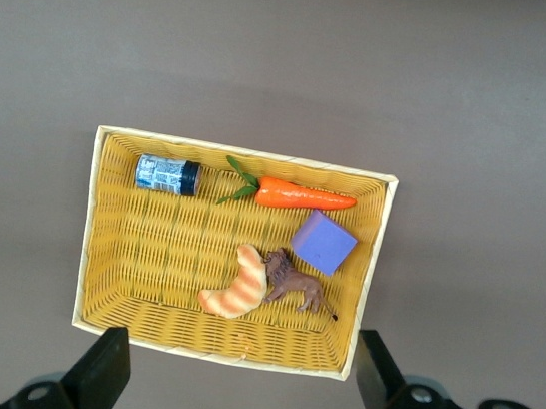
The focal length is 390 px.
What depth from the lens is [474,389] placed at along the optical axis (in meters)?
0.61

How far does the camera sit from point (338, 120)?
551mm

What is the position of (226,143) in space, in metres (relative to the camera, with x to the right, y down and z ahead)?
(-0.066, -0.087, 0.555)

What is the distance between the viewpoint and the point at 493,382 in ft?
2.00

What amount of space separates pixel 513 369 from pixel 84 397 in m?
0.69

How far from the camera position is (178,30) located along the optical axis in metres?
0.53

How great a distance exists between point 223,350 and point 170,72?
1.298 ft

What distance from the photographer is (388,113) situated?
0.55 metres

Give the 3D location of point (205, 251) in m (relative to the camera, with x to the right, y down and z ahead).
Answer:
(-0.099, 0.068, 0.574)

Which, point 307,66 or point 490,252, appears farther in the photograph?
point 490,252

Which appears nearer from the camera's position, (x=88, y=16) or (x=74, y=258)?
(x=88, y=16)

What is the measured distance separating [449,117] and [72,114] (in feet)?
1.77

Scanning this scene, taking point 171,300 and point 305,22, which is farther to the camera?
point 171,300

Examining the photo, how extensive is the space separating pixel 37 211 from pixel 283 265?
37.0 centimetres

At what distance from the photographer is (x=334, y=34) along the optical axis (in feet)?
1.75

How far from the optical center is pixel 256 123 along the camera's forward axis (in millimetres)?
551

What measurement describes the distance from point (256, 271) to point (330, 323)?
5.48 inches

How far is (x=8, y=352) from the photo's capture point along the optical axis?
60.0 cm

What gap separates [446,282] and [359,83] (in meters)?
0.32

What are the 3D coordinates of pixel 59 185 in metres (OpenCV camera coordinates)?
(-0.312, -0.027, 0.563)

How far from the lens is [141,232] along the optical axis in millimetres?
570
